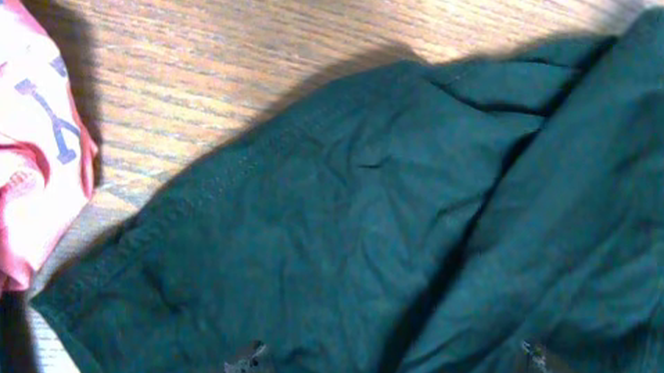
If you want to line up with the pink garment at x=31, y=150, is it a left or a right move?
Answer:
left
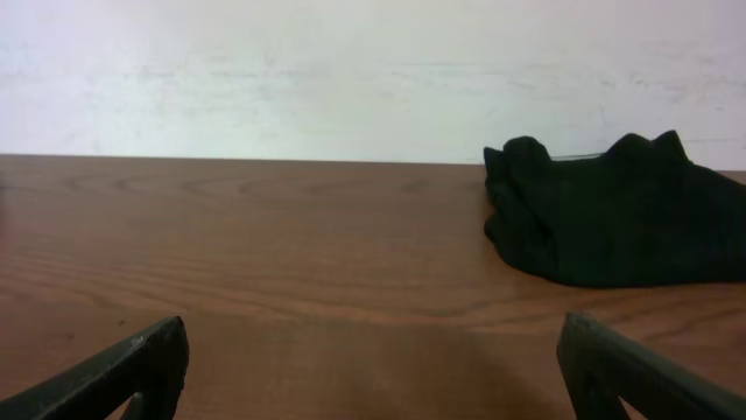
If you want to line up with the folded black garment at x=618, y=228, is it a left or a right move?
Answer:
right
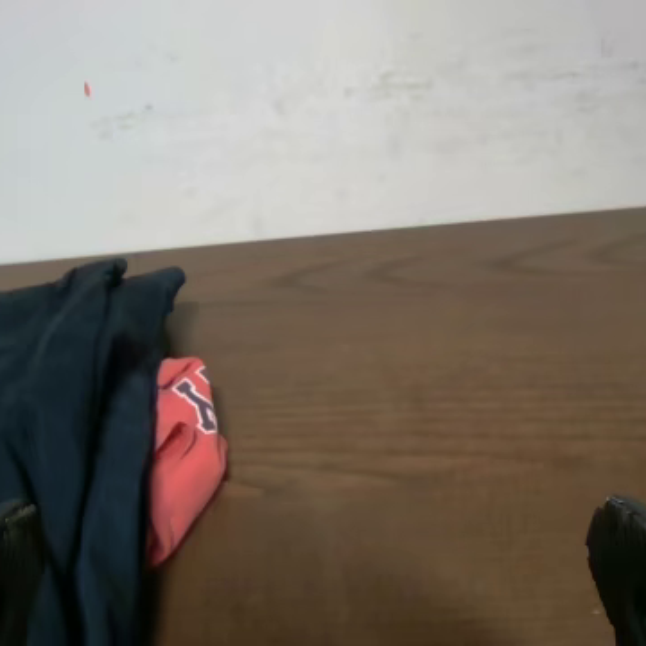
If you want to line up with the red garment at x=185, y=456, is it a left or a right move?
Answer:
left
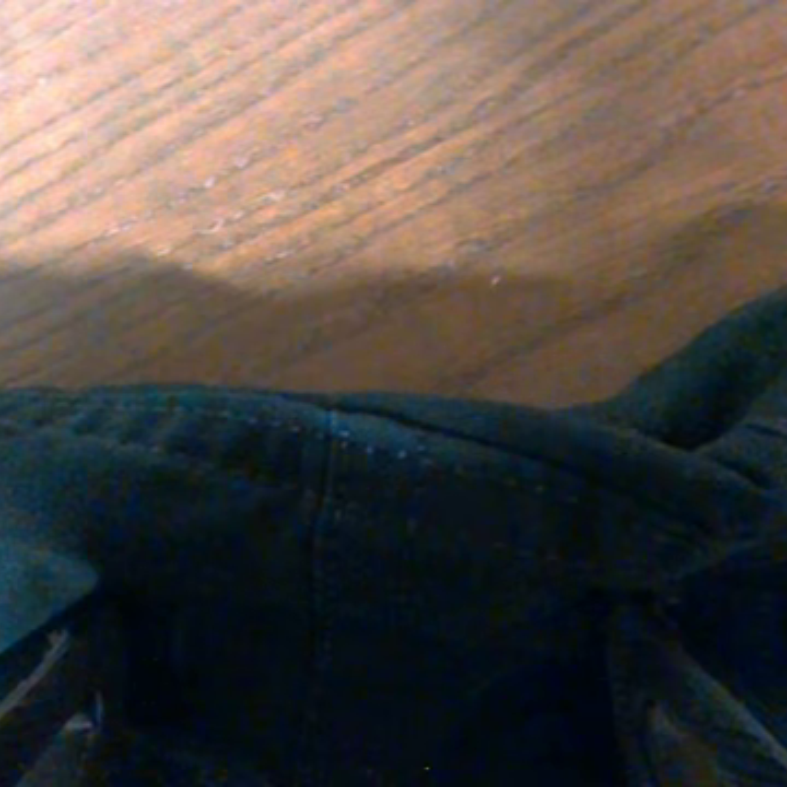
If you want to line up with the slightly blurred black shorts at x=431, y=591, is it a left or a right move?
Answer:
right
